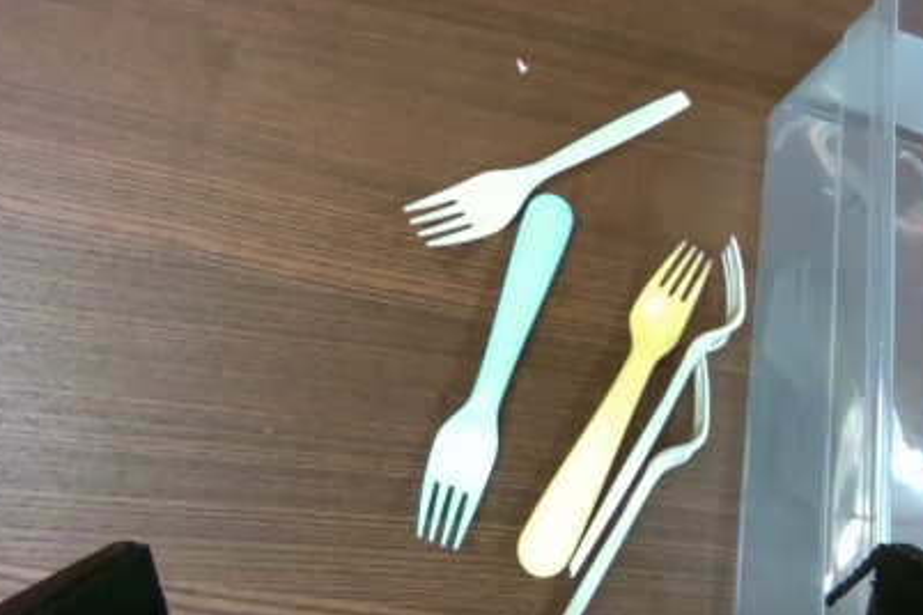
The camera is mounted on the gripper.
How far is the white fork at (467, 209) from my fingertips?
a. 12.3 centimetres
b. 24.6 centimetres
b

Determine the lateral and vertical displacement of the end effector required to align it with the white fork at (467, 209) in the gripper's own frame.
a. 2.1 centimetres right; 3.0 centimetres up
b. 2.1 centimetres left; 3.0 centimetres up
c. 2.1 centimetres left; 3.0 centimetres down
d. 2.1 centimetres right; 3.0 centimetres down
c

